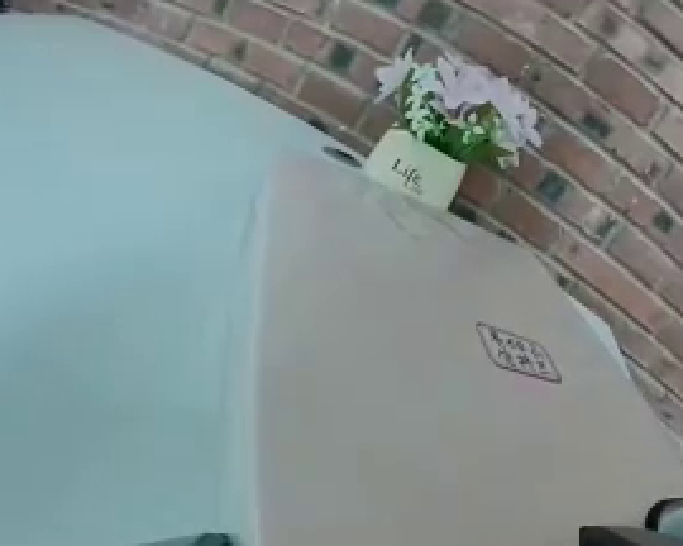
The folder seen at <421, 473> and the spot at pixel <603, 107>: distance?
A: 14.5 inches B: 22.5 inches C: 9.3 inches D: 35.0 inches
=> B: 22.5 inches
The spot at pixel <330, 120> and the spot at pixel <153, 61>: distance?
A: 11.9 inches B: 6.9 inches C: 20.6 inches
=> A: 11.9 inches
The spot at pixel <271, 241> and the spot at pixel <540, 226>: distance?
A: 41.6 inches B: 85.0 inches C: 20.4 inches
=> C: 20.4 inches
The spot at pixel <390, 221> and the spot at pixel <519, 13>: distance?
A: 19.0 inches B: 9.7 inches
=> A: 19.0 inches
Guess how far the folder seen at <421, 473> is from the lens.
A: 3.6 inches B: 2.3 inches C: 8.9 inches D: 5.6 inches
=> A: 3.6 inches
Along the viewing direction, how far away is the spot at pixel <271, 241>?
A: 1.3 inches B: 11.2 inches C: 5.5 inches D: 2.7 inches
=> C: 5.5 inches
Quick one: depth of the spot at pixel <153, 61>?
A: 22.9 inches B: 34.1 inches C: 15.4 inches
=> A: 22.9 inches
